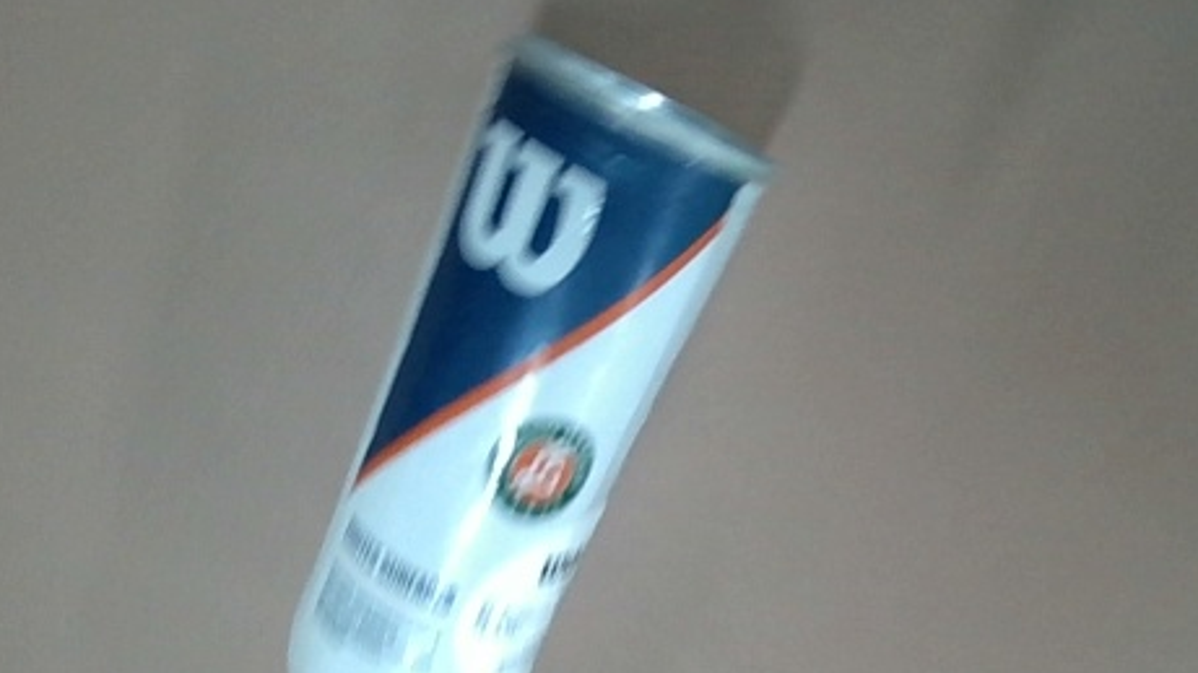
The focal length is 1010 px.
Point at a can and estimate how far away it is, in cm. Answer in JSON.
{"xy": [599, 206], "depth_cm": 23.1}
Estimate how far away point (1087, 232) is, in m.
0.31
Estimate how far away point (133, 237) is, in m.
0.30
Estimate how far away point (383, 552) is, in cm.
27.2
